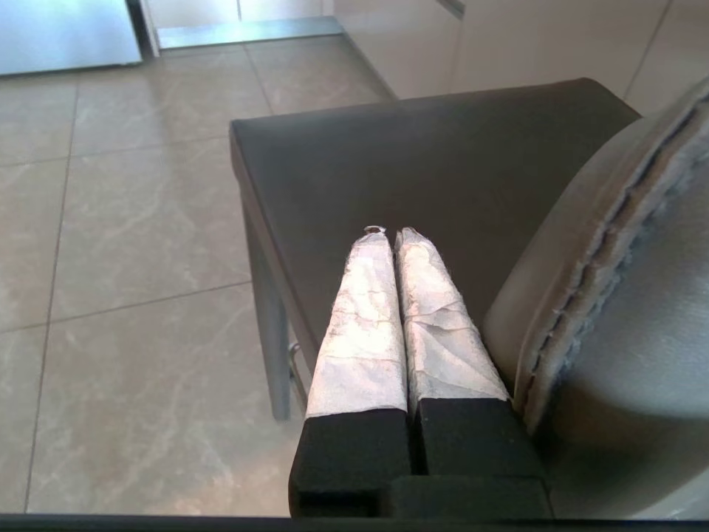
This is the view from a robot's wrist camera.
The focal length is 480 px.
### Answer this for the image: the point at x=55, y=80 closer to the camera than the point at x=69, y=265?
No.

### What depth does the camera see the point at x=690, y=32 at? Tell me briefly.
About 22.8 in from the camera.

### For this image, determine the depth of the point at x=24, y=264. Answer in a sentence.
I'd estimate 42.1 in.

### Depth reading at the point at x=543, y=159? Answer in a sentence.
It's 16.7 in away.

### i need the depth for the point at x=73, y=154
Answer in a sentence.
The point at x=73, y=154 sits about 53.8 in away.

### Estimate depth: the point at x=220, y=441. Tell me briefly.
About 32.5 in from the camera.

